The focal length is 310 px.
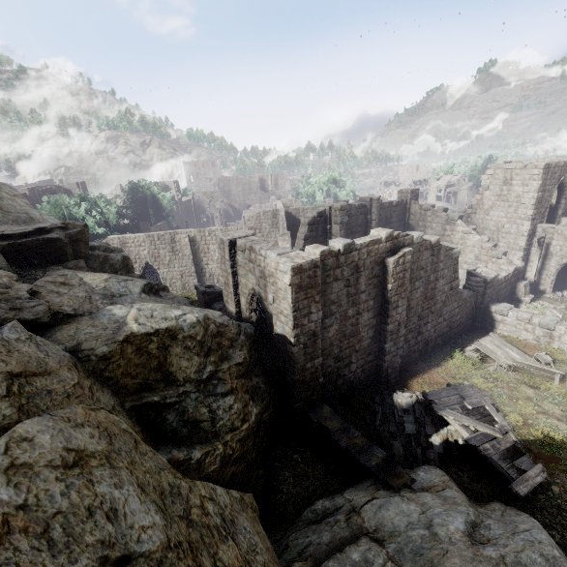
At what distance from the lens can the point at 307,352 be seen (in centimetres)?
1141

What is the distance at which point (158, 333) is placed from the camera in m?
7.46

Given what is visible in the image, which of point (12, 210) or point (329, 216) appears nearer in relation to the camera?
point (12, 210)

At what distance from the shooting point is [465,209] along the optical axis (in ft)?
94.1

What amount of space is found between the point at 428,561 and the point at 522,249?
25.9 metres

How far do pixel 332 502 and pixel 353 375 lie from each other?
5.97 metres

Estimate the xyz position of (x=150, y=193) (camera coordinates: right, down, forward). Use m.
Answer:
(-22.50, -15.09, 53.07)

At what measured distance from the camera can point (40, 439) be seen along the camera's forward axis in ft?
11.2

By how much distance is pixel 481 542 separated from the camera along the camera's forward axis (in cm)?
690

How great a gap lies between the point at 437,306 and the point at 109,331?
15574mm

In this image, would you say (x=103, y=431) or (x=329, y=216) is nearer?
(x=103, y=431)

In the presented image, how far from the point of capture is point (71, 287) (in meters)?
8.55

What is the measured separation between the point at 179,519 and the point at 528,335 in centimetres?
2053

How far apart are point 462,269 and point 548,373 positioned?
11848 millimetres

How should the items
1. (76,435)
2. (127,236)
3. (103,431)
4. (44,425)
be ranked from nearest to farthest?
1. (44,425)
2. (76,435)
3. (103,431)
4. (127,236)

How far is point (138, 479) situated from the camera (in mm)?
4263

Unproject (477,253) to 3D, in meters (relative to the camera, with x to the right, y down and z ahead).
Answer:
(14.84, -2.31, 23.66)

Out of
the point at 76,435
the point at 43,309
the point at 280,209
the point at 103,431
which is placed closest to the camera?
the point at 76,435

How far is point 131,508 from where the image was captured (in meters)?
3.71

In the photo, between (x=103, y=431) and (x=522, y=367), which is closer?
(x=103, y=431)

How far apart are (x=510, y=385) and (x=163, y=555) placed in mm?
16132

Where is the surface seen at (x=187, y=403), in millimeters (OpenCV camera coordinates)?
(-2412, 3026, 7684)

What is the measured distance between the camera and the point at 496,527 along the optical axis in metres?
7.26
